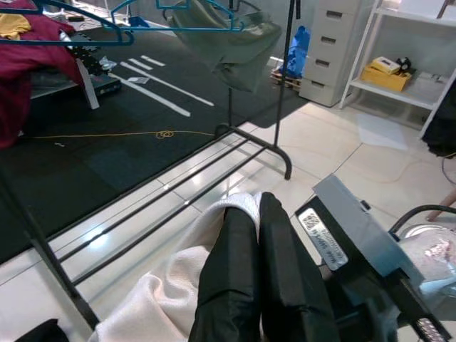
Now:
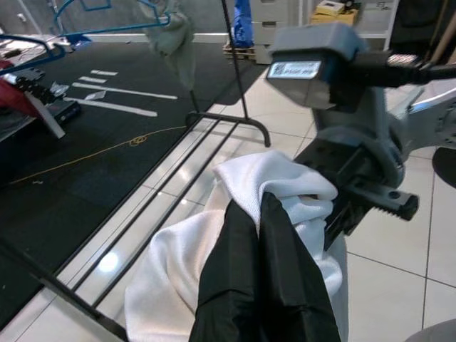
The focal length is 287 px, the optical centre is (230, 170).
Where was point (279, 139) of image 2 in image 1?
[300, 175]
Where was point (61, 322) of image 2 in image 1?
[38, 288]
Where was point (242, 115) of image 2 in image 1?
[271, 142]
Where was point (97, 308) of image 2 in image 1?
[77, 287]
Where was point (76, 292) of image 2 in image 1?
[62, 263]
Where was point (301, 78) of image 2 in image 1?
moved
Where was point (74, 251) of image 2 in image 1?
[72, 222]
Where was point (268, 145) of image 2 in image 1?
[287, 178]
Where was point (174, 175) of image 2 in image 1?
[189, 179]
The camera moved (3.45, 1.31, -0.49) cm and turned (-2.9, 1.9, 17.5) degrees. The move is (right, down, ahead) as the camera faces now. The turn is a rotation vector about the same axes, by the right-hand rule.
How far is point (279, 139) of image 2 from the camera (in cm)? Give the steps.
Same point in image 1: (300, 175)
Lens distortion: small
With the camera's turn undone = (300, 175) rotated by (2.9, -1.9, -17.5) degrees = (286, 141)
Shift in x = 286 - 279 = 7 px, too small to triangulate
Estimated depth ≈ 143.6 cm
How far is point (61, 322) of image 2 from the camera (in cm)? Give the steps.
Same point in image 1: (38, 288)
Lens distortion: small
With the camera's turn undone = (38, 288) rotated by (2.9, -1.9, -17.5) degrees = (71, 327)
Shift in x = 71 - 61 = 10 px
Pixels from centre = 71 - 230 = -159 px
Depth = (focal length · move right - pixels from centre · move ahead) / shift = (287 · 3.45 - (-159) · (-0.49)) / 10 = (990.15 - 77.91) / 10 = 912.24 / 10 = 91.2 cm
